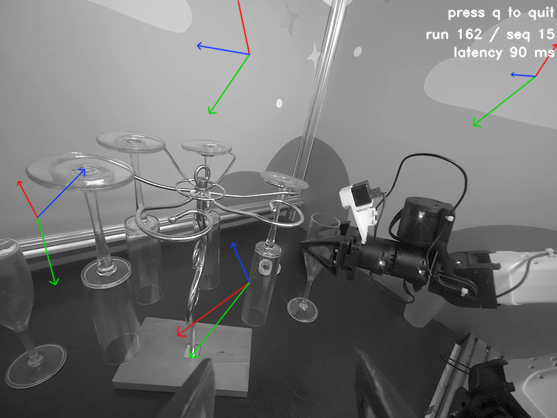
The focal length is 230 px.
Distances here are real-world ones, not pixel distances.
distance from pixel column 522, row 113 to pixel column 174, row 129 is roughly 79.7 cm
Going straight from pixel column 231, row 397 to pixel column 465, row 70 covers 82.7 cm.
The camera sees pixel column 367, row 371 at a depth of 7.6 cm.
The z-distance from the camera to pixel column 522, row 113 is 52.1 cm.
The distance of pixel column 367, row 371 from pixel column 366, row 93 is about 82.1 cm.
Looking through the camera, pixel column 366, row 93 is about 76.1 cm away.
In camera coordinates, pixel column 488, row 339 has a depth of 59.2 cm.
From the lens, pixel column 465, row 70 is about 58.6 cm away.
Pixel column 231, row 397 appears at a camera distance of 36.5 cm.
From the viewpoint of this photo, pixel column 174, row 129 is 60.7 cm away.
